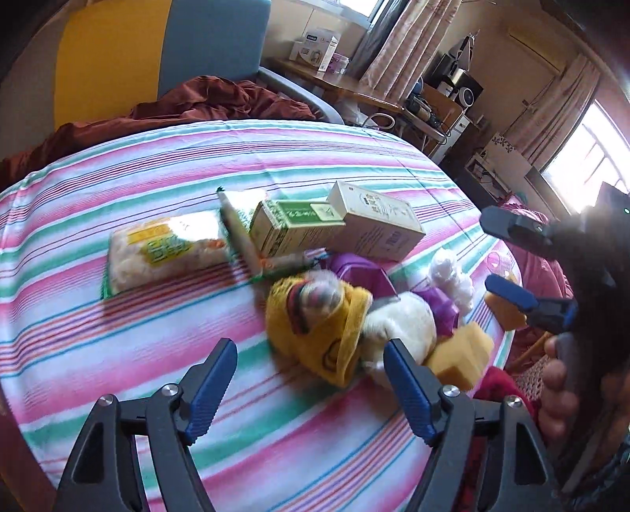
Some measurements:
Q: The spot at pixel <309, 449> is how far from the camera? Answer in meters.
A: ~0.128 m.
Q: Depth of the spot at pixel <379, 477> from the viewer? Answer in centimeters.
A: ~12.5 cm.
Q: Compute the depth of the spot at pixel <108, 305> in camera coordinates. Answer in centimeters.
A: ~12.9 cm.
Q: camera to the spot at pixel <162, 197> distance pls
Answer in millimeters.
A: ~200 mm.
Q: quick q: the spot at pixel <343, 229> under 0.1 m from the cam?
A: Nope.
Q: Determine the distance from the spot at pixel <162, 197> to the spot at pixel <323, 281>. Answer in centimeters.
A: ~18.2 cm.
